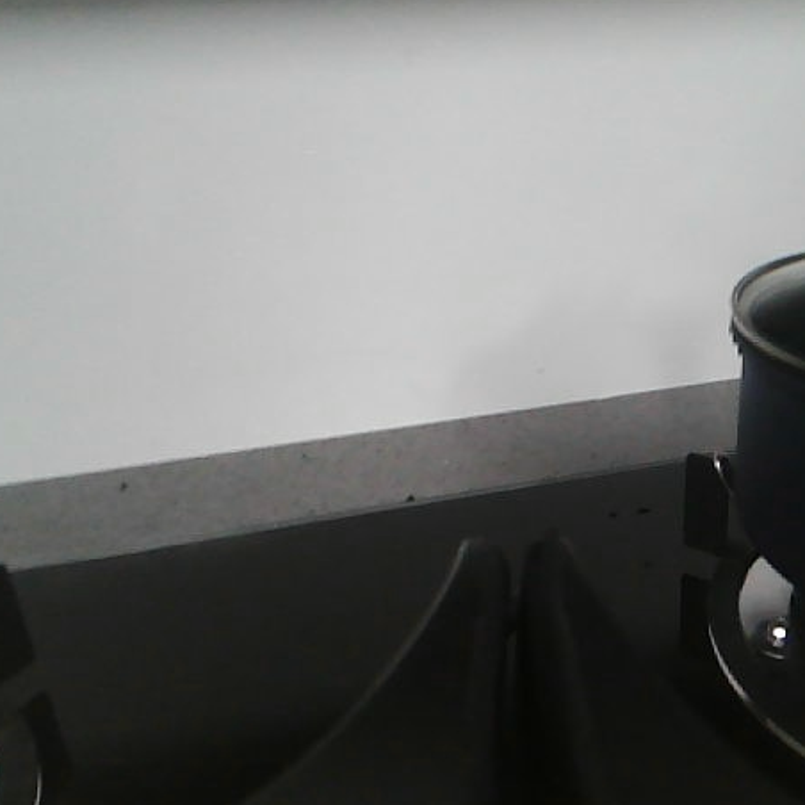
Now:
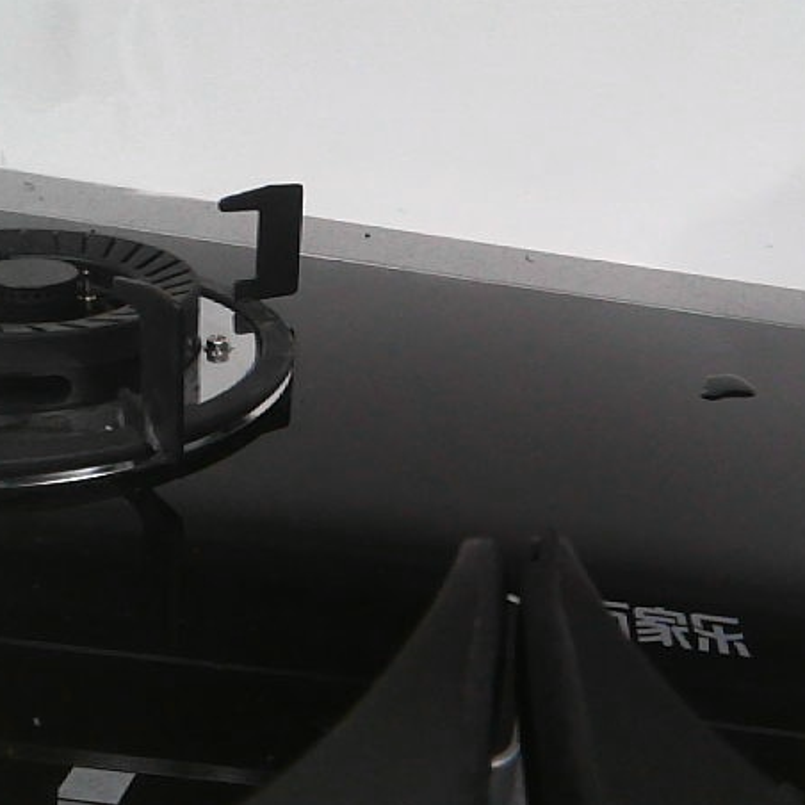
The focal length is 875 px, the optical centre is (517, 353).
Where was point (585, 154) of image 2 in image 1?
[333, 338]
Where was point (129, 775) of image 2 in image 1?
out of view
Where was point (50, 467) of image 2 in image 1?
out of view
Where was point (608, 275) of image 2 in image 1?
[390, 452]
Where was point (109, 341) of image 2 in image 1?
out of view
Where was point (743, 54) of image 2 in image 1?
[461, 209]
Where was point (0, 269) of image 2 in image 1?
out of view
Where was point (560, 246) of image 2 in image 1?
[336, 428]
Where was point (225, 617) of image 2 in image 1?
out of view
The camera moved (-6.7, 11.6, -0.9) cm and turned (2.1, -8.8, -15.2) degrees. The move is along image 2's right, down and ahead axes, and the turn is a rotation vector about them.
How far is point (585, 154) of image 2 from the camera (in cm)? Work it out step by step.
In image 1: (333, 338)
Lens distortion: small
Corrected for the turn = (333, 338) rotated by (-2.1, 8.8, 15.2) degrees = (474, 341)
Disparity in y = 341 - 154 = 187 px
Pixels from centre = 341 - 353 = -12 px
Depth = (focal length × move down - pixels from centre × move ahead) / disparity = (875 × 11.6 - (-12) × (-0.9)) / 187 = (10150 - 10.8) / 187 = 10139.2 / 187 = 54.2 cm
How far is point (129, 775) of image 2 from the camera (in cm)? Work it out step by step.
In image 1: out of view, so can't triangulate
Depth ≈ 17.8 cm
